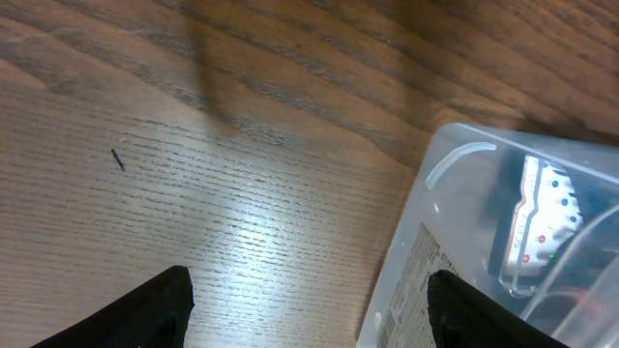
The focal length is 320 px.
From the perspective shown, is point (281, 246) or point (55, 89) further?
point (281, 246)

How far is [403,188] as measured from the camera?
0.524 feet

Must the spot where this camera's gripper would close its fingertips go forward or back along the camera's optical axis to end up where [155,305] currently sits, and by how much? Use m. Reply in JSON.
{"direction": "back", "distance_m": 0.021}

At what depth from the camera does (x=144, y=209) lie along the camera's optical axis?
0.14 m

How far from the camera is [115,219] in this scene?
5.69 inches

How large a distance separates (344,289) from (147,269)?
108mm

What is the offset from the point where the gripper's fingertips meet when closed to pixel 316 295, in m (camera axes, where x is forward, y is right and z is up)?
(0.088, 0.004, -0.037)

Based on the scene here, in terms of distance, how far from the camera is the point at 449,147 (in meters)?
0.15

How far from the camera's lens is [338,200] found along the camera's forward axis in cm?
15.7

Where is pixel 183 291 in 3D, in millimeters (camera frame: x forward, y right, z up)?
(91, -37, -34)

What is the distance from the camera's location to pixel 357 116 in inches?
5.51

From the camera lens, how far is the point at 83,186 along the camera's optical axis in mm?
136

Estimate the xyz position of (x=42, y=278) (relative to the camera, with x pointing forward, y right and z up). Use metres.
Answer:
(0.153, -0.133, -0.051)

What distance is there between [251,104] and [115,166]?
0.213 ft

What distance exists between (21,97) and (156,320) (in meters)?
0.11

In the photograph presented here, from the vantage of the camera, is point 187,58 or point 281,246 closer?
point 187,58

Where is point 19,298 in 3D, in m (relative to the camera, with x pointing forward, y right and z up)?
(0.155, -0.146, -0.062)

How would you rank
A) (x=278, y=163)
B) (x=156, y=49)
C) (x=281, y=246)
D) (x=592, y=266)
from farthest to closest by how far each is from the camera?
(x=592, y=266) → (x=281, y=246) → (x=278, y=163) → (x=156, y=49)

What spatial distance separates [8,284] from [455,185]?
22.6 cm

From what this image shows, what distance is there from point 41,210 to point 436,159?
0.603ft

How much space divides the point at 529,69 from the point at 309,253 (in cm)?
13.8

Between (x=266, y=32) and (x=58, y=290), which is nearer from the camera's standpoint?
(x=266, y=32)

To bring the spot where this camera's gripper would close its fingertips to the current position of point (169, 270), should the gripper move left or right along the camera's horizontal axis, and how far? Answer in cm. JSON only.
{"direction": "left", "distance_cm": 3.9}

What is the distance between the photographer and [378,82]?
0.14m

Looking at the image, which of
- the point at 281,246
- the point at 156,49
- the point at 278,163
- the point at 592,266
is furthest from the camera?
the point at 592,266

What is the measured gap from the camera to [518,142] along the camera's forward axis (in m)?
0.16

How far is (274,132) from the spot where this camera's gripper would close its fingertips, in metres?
0.07
